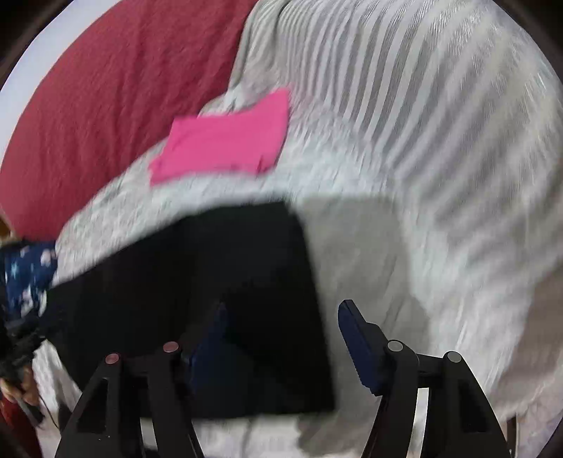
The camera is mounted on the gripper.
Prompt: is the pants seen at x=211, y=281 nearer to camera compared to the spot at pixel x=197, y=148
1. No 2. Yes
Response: 2. Yes

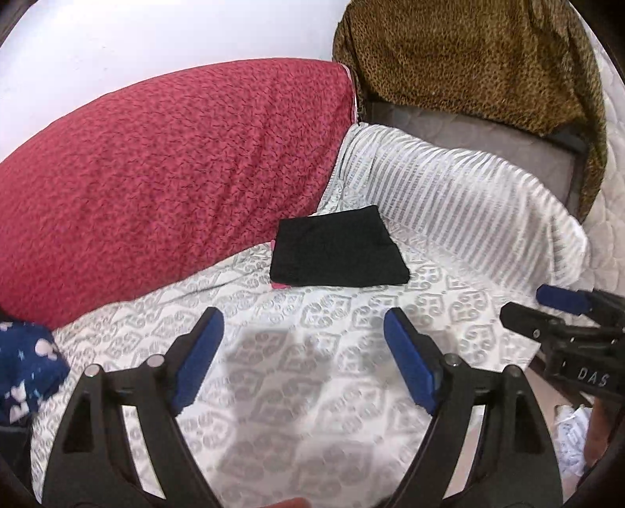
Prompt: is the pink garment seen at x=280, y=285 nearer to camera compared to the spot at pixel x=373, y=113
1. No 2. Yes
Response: 2. Yes

